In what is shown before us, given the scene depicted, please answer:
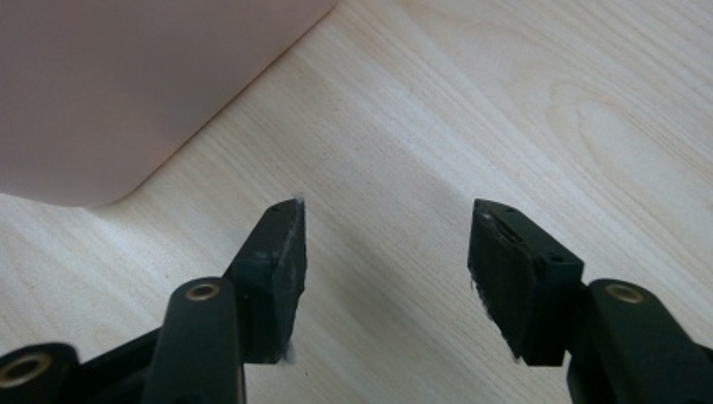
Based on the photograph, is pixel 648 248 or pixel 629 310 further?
pixel 648 248

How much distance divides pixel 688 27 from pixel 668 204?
0.290ft

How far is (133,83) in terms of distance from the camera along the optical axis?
100 millimetres

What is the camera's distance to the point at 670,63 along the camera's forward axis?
16.6 cm

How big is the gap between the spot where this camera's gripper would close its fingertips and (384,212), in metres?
0.030

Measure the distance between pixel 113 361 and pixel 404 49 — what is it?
0.481 feet

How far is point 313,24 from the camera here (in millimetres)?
152

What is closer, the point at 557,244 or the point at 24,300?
the point at 557,244

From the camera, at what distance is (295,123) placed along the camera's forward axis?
0.146 m

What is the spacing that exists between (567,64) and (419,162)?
0.083 meters

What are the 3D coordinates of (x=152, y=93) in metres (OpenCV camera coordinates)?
(-0.060, -0.032, 0.107)

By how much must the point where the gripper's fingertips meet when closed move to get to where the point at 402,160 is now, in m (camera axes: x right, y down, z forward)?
(0.010, -0.023, 0.034)

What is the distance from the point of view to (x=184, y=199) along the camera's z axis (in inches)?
5.39

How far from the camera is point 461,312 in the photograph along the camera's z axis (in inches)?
5.37

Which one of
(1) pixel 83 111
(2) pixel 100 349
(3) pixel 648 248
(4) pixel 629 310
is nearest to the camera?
(4) pixel 629 310

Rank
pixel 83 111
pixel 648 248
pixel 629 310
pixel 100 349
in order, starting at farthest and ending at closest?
pixel 648 248, pixel 100 349, pixel 83 111, pixel 629 310

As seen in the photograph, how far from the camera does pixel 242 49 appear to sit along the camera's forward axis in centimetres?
12.7

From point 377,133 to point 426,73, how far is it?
3.5 cm

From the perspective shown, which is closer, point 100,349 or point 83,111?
point 83,111

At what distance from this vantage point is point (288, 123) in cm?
14.6

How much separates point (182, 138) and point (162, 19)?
50 millimetres

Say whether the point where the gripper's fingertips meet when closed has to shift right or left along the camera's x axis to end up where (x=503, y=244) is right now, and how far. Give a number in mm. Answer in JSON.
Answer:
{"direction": "right", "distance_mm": 24}

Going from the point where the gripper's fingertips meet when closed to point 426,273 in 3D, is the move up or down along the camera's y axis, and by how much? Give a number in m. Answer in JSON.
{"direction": "down", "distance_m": 0.021}

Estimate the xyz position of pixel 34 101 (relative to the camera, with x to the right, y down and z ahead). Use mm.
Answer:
(-72, -22, 81)

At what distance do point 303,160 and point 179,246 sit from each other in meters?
0.056

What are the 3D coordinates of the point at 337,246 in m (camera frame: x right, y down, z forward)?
(-0.007, 0.017, 0.138)

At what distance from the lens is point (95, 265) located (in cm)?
13.0
